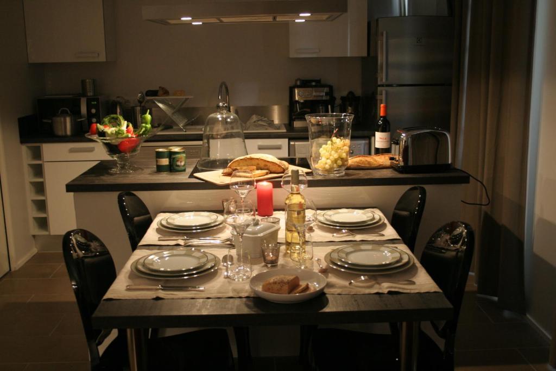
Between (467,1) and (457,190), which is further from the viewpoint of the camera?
(467,1)

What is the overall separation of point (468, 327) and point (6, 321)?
8.60 feet

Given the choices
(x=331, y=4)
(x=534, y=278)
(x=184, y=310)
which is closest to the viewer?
(x=184, y=310)

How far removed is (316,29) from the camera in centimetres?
459

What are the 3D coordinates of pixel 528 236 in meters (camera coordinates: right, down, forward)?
(1.43, 0.29, 3.38)

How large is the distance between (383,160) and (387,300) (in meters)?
1.27

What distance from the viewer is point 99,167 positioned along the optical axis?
3029mm

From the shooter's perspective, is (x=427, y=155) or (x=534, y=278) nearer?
(x=427, y=155)

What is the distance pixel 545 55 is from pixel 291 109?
218cm

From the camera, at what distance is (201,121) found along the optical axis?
16.5 feet

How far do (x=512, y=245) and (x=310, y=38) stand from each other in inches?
87.4

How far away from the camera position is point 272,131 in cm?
449

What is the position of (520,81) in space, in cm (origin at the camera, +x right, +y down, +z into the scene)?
(129, -55, 316)

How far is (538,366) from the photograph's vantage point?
9.43ft

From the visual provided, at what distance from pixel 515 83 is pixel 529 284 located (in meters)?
1.14

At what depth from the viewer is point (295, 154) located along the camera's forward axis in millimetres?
4422

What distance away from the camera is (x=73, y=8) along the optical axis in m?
4.51

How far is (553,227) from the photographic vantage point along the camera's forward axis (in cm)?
307

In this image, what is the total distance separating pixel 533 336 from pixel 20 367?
2.65 metres

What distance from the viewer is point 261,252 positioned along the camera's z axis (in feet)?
6.63

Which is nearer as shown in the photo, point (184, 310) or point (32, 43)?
point (184, 310)

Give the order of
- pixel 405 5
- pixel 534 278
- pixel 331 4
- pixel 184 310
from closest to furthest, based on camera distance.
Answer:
pixel 184 310 < pixel 331 4 < pixel 534 278 < pixel 405 5

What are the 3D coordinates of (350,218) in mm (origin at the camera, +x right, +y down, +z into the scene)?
(297, 134, 2436)
